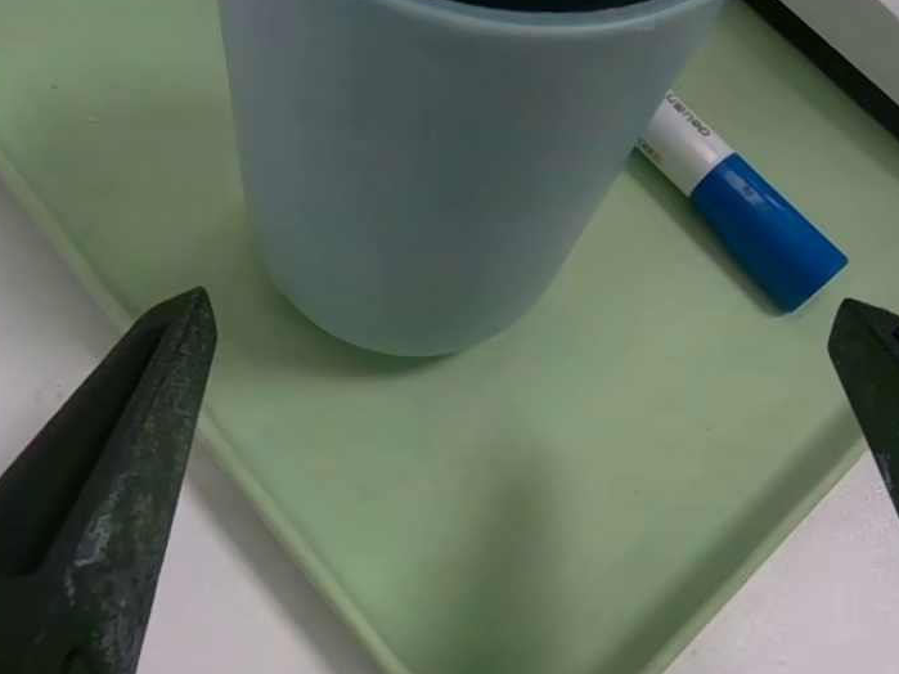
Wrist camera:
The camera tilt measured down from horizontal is 64°.
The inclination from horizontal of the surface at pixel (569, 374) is 0°.
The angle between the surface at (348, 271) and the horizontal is 89°.
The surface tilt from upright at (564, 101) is 4°.
